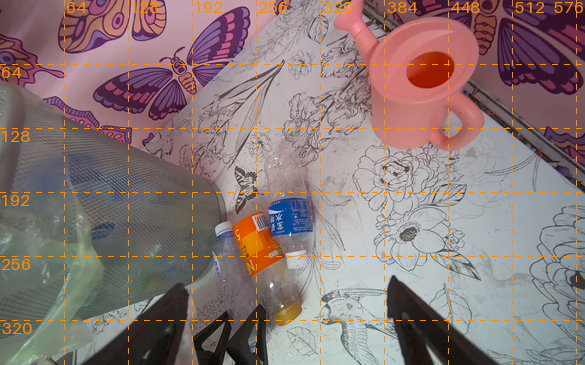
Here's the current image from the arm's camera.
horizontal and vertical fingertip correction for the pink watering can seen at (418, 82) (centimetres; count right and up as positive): 13.8, 7.6
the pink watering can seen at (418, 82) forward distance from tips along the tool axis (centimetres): 17.9
